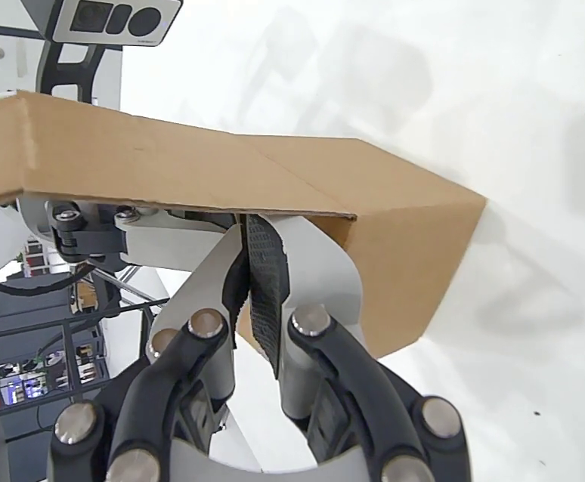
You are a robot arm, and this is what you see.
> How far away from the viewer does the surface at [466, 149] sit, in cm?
Roughly 15.9 centimeters.
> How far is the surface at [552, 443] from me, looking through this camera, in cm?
Roughly 14.4 centimeters.
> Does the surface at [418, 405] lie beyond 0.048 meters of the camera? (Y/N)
Y.
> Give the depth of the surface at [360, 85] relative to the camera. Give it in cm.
Roughly 20.1 centimeters.
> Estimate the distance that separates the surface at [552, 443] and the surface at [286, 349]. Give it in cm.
Roughly 13.4 centimeters.
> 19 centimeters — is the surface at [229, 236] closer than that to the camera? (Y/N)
Y.
